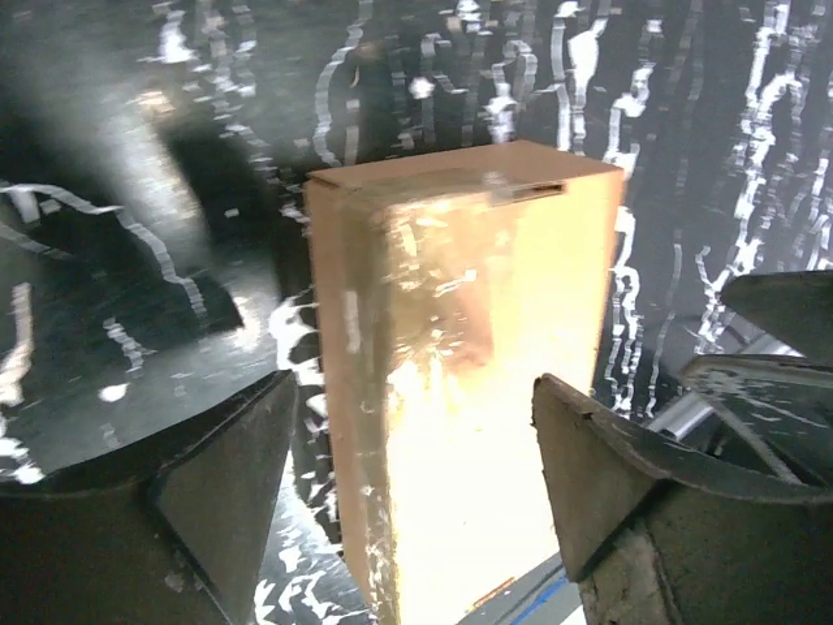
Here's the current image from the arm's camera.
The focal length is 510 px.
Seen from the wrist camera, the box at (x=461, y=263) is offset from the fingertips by 1.3 cm to the right.
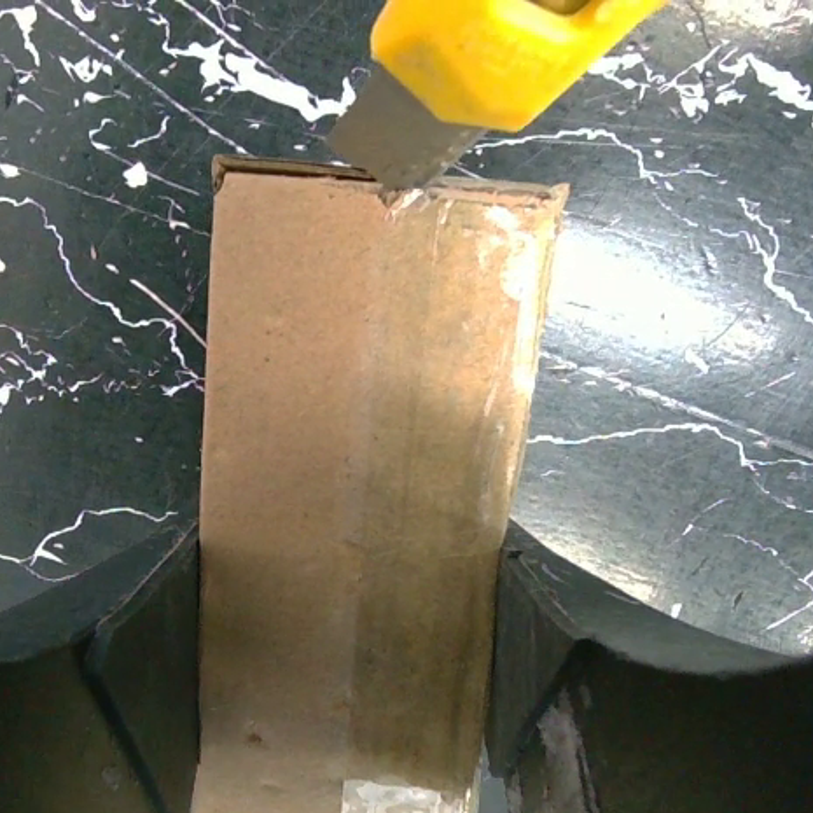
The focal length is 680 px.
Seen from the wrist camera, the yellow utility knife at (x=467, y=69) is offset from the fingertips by 1.4 cm to the right.
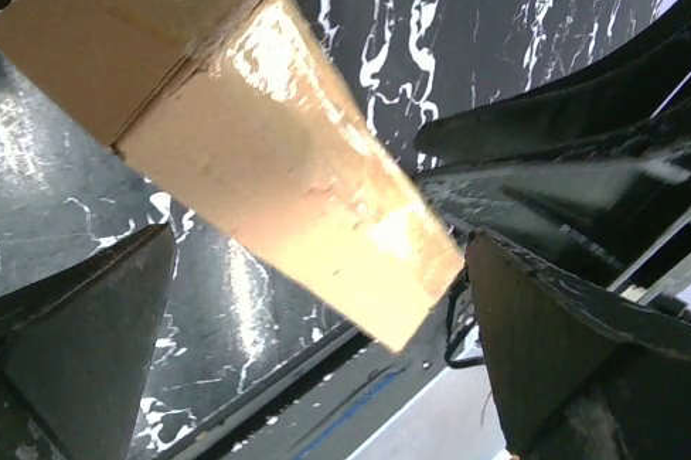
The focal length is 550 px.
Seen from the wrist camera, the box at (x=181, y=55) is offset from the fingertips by 2.9 cm to the left.
